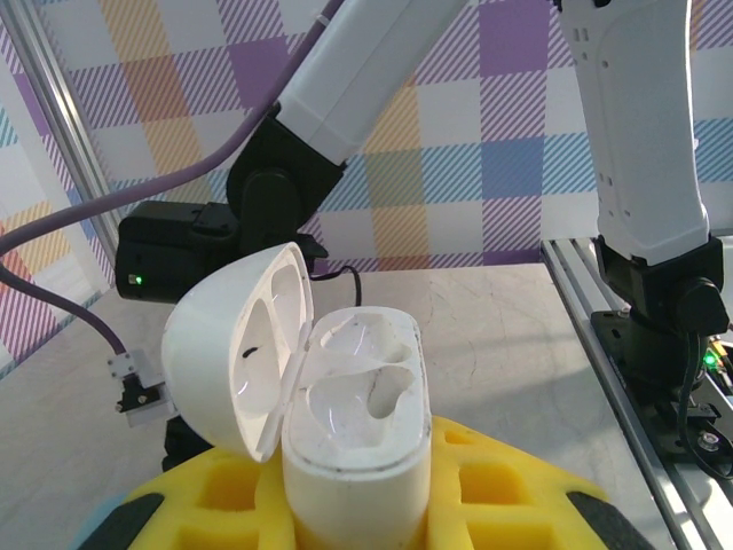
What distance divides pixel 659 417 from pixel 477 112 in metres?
0.446

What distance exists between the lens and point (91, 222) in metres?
0.780

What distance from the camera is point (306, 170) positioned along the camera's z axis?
0.266 meters

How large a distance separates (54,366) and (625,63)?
687 millimetres

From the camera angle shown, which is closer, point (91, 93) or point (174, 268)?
point (174, 268)

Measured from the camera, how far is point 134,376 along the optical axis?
0.312 metres

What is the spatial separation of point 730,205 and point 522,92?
34.1cm

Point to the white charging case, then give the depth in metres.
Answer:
(357, 458), 0.053 metres

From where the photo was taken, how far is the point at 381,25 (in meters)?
0.243

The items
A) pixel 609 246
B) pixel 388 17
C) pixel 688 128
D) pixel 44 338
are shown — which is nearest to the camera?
pixel 388 17

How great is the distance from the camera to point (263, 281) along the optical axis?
0.068 meters

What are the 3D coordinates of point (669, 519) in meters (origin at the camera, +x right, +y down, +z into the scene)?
(0.213, 0.167, 0.307)

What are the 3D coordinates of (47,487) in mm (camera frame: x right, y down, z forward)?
(-285, 193, 406)

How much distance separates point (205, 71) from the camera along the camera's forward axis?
0.665m

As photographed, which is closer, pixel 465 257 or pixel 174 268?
pixel 174 268

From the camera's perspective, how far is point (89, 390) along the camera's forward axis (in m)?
0.525

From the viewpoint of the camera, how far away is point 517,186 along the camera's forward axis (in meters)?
0.675

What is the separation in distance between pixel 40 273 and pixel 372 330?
76.6cm
